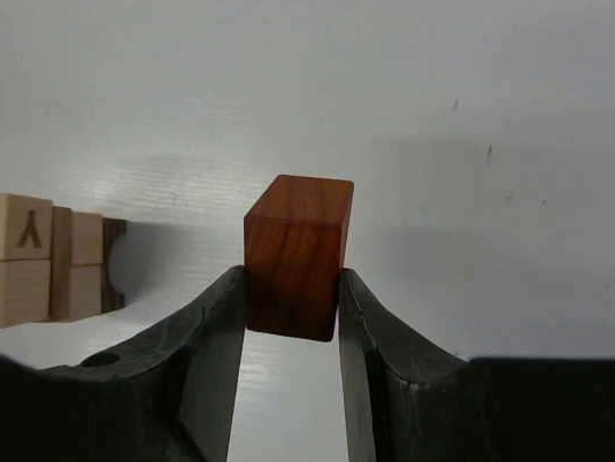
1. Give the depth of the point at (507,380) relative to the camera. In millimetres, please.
33 millimetres
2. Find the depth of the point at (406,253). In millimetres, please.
277 millimetres
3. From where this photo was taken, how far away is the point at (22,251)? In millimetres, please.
206 millimetres
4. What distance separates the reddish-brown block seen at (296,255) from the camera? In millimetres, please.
136 millimetres
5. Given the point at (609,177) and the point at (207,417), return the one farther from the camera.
The point at (609,177)
